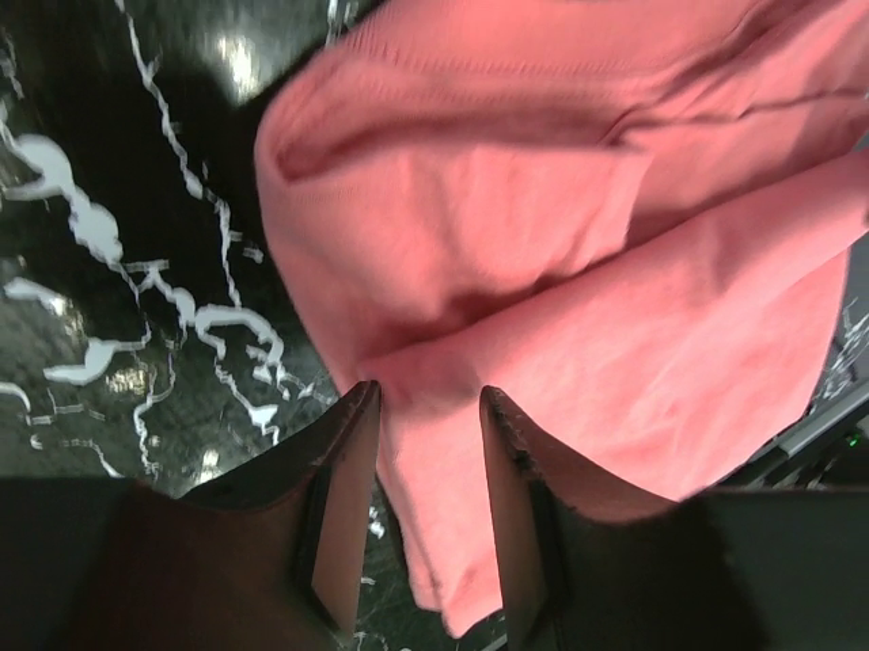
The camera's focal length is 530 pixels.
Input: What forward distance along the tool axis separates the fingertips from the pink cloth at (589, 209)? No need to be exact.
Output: 4 centimeters
